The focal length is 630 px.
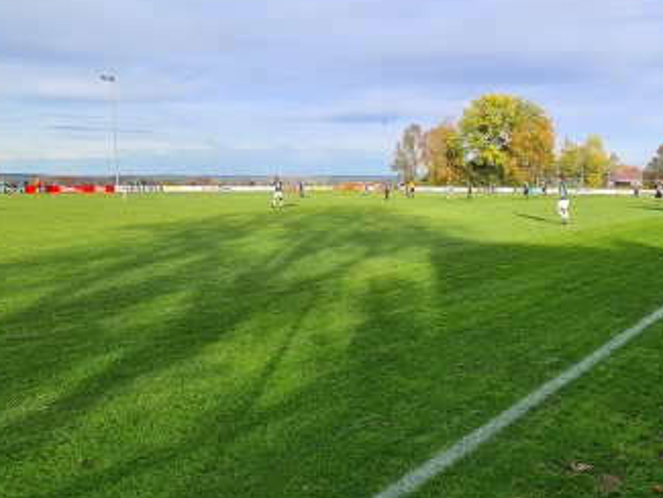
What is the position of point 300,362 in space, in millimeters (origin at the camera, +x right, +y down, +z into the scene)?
(-270, 1086, 6133)

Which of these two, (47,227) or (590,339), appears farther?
(47,227)

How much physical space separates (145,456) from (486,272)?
8.14 metres

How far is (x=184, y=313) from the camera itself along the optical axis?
8.52 meters

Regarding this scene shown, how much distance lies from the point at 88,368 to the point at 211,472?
8.98 feet

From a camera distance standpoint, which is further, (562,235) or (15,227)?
(15,227)

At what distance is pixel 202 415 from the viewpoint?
16.0ft

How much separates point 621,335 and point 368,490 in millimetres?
4142

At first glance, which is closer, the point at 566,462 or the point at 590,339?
the point at 566,462

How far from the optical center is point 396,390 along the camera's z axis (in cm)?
516

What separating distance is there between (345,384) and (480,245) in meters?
10.9

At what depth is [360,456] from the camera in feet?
13.1

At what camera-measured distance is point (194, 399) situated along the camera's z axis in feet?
17.2

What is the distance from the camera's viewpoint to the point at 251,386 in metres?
5.48

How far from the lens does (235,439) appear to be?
4382 millimetres

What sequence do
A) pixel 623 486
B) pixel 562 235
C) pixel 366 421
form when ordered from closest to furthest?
pixel 623 486, pixel 366 421, pixel 562 235

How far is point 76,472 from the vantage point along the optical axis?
4.06 m

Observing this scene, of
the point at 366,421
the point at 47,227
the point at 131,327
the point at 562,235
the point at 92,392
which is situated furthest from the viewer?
the point at 47,227

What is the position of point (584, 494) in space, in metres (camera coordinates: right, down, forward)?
(1.42, 1.39, 3.37)

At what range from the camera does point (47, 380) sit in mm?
5866

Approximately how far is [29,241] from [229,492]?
15475 millimetres

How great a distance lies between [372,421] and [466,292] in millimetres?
5138

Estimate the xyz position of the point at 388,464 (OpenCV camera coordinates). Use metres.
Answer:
(0.36, 1.33, 3.86)
